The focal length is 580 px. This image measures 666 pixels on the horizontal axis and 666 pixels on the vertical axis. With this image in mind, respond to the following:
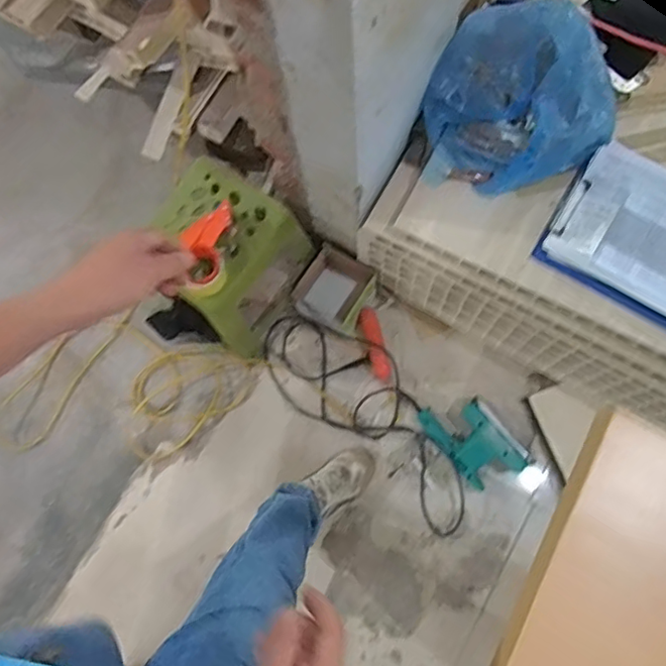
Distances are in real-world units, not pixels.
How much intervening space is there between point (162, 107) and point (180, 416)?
675mm

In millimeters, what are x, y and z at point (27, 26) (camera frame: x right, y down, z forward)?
(-633, -635, 1201)

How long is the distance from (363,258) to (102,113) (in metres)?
0.83

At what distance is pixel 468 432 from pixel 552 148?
592mm

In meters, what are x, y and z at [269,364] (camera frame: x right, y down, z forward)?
(-0.149, 0.075, 1.363)

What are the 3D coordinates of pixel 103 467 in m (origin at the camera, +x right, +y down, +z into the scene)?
(-0.526, 0.308, 1.323)

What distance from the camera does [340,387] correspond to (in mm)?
1339

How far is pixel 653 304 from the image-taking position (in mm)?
968

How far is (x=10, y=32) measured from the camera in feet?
4.10

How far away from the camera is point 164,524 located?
50.92 inches

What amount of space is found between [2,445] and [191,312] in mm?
545

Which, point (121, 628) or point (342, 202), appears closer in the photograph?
point (342, 202)

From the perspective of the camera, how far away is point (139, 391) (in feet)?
4.43

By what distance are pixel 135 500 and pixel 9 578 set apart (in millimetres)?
310

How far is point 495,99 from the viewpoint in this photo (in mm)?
1040

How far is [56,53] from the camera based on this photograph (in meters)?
1.27

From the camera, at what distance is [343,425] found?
1326 mm

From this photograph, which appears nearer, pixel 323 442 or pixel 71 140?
pixel 323 442

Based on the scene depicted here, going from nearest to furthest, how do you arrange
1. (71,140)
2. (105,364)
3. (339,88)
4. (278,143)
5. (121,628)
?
(339,88), (278,143), (121,628), (105,364), (71,140)

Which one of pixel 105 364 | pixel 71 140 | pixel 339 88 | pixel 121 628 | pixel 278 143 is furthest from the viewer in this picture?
pixel 71 140

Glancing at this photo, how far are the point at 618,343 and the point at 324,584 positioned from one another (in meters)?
0.76

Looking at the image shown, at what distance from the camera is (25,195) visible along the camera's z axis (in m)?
1.54

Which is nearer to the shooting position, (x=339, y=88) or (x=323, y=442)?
(x=339, y=88)
